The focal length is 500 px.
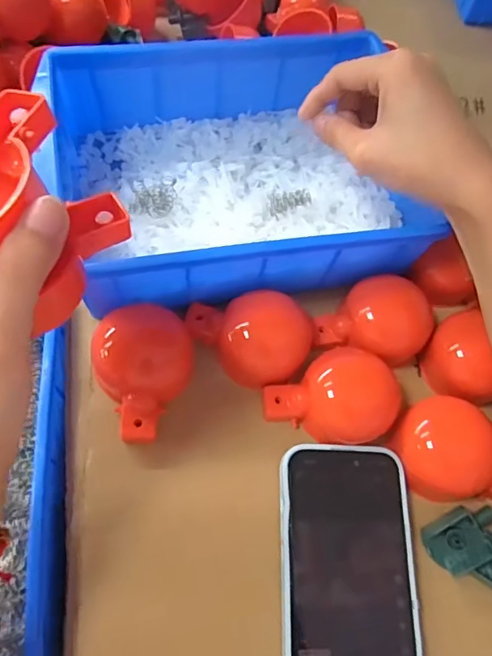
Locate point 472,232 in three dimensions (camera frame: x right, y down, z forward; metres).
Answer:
(0.124, -0.052, 0.275)

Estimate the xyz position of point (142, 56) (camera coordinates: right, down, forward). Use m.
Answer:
(-0.073, -0.192, 0.348)

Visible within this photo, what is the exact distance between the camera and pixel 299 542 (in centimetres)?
28.9

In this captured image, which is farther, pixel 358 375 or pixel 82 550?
pixel 358 375

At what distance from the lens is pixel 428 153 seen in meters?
0.267

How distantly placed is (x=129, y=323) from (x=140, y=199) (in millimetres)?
92

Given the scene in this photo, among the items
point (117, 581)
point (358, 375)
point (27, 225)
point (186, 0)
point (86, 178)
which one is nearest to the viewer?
point (27, 225)

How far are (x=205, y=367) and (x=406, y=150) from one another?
0.179 m

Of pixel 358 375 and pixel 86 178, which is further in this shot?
pixel 86 178

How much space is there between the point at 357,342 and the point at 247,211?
11.8cm

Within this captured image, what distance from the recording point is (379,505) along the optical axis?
0.986ft

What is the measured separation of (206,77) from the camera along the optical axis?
1.207 ft

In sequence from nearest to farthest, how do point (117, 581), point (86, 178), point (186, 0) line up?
point (117, 581)
point (86, 178)
point (186, 0)

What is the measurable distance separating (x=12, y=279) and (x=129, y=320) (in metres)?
0.143

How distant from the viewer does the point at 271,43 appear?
359 millimetres

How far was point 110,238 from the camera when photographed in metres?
0.222

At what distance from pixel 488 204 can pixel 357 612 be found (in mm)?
231

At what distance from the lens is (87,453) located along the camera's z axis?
304 millimetres

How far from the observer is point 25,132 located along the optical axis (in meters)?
0.186

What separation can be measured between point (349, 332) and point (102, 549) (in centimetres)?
20.0

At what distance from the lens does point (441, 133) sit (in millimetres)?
267

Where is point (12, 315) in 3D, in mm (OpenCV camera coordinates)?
(-81, -5, 173)

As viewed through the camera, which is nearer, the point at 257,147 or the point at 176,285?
the point at 176,285
